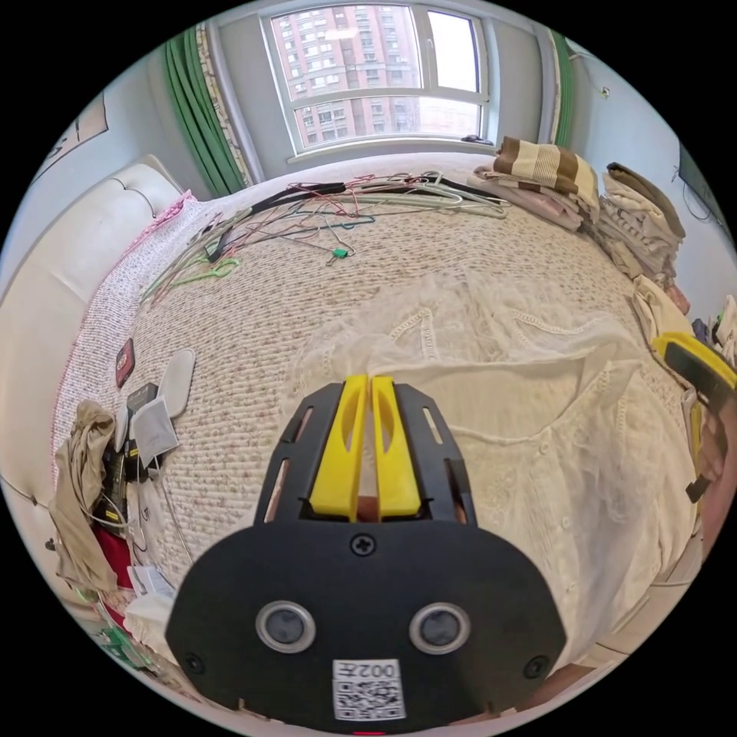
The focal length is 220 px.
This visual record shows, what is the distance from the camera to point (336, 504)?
0.061 m

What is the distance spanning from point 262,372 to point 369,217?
0.407m

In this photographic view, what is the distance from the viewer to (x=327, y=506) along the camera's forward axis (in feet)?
0.200

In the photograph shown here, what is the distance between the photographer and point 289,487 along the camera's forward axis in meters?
0.064

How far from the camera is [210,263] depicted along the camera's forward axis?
1.353 feet

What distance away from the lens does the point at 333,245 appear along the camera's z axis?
1.220 feet

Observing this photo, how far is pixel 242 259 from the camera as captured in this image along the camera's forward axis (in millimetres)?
398

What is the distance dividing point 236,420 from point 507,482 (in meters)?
0.300

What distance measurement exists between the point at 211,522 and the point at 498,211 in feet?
2.555

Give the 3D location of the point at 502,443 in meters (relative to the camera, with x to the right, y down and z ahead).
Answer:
(0.123, 0.064, 0.178)

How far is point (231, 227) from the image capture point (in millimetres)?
475

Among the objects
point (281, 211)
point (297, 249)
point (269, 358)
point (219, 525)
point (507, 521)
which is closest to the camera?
point (507, 521)

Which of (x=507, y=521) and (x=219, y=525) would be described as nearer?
(x=507, y=521)

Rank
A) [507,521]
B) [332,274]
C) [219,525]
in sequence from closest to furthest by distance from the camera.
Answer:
[507,521] < [219,525] < [332,274]

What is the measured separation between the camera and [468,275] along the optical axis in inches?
11.68

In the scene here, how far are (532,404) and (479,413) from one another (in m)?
0.066

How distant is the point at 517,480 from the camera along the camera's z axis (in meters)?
0.161

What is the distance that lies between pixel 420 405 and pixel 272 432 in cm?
18.6

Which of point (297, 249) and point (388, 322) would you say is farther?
point (297, 249)

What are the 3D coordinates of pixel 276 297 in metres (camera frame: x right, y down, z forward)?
(-0.155, -0.127, 0.320)

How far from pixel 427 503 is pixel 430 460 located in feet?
0.055

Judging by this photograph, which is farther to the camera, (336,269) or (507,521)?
(336,269)

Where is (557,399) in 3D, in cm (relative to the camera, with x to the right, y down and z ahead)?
(20.9, 2.7, 19.0)
